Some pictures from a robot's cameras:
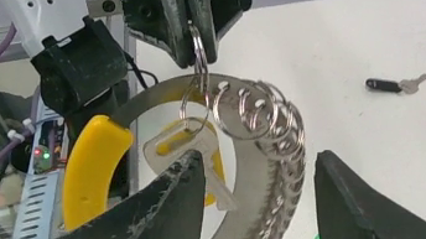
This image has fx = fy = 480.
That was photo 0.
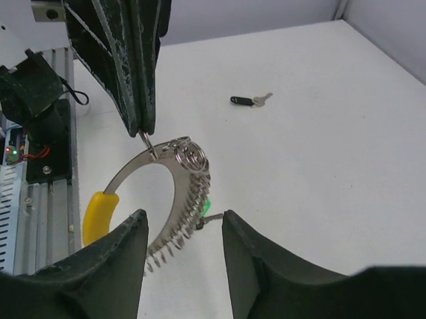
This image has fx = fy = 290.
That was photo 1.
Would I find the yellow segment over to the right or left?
Left.
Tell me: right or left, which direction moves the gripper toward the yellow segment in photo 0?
Left.
